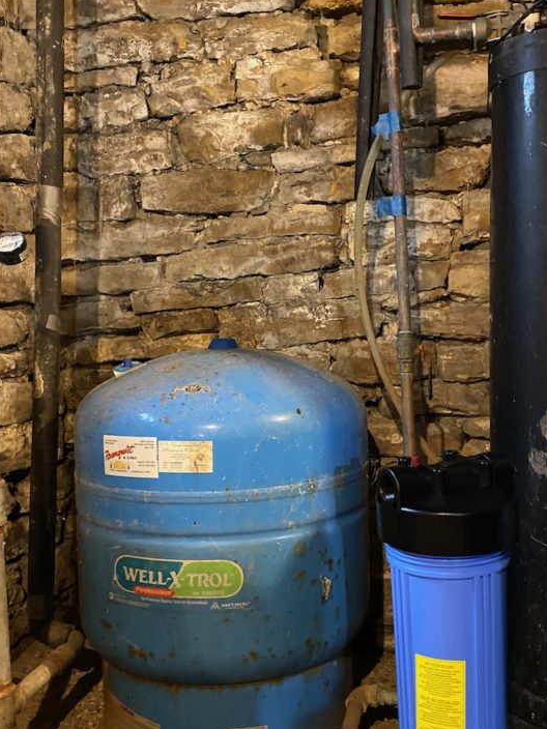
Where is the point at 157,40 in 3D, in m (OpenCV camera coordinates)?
(-0.35, -0.99, 2.32)

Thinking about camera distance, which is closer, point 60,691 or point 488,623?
point 488,623

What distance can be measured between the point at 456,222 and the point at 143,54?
1093 mm

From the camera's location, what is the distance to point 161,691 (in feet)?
5.64

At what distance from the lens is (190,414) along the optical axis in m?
1.60

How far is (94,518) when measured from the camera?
1.73m

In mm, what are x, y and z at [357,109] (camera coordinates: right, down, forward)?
(239, -719, 2107)

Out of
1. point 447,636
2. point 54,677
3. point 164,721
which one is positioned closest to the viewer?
point 447,636

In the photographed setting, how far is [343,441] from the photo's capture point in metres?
1.73

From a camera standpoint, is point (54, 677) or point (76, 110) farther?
point (76, 110)

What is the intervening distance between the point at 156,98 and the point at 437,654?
1.81 m

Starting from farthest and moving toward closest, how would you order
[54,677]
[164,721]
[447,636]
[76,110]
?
[76,110] > [54,677] > [164,721] > [447,636]

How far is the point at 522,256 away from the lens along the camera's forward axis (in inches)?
60.9

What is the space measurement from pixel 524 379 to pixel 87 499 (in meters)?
1.02

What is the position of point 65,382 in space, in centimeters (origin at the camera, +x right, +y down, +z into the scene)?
(-67, 6, 245)

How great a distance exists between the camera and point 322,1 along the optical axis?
218 centimetres

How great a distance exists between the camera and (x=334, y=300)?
221 cm

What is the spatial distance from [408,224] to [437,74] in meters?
0.42

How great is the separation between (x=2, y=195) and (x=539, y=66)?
4.99 ft

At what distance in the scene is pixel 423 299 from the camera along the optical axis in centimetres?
215

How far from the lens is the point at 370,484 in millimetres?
2171

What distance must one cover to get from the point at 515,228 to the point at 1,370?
150cm
